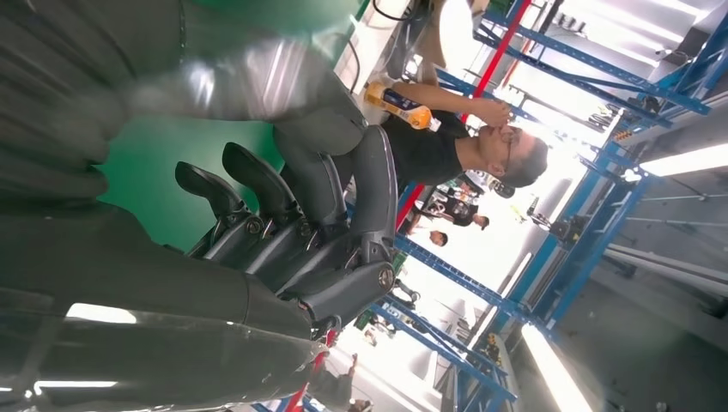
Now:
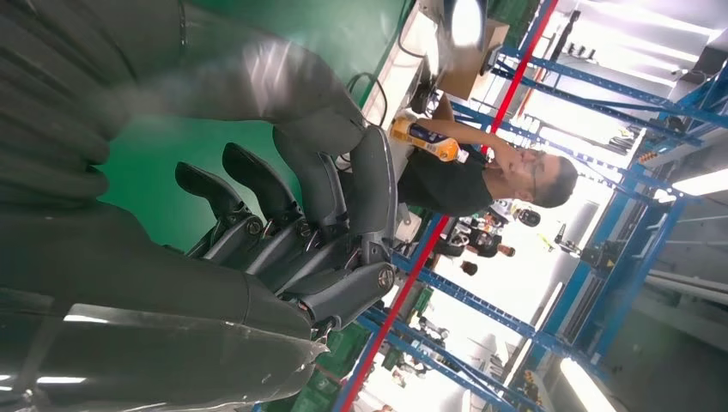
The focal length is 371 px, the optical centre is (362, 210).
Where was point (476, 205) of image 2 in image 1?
[445, 175]
